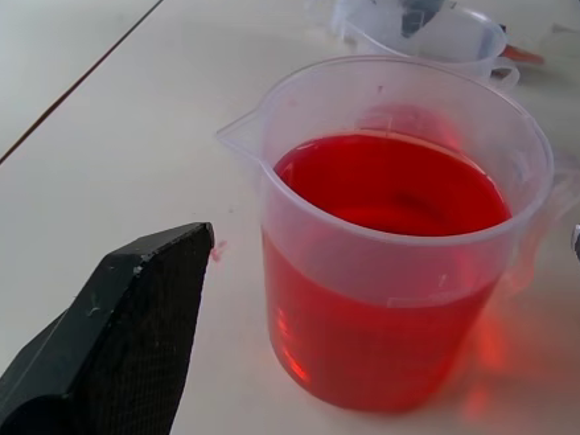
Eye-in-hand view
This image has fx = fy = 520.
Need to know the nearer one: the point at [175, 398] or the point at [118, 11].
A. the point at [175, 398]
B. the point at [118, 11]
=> A
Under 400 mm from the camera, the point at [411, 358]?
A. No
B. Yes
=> B
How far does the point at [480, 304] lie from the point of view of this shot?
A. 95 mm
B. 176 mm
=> B
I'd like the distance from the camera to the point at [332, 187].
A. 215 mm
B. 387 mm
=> A
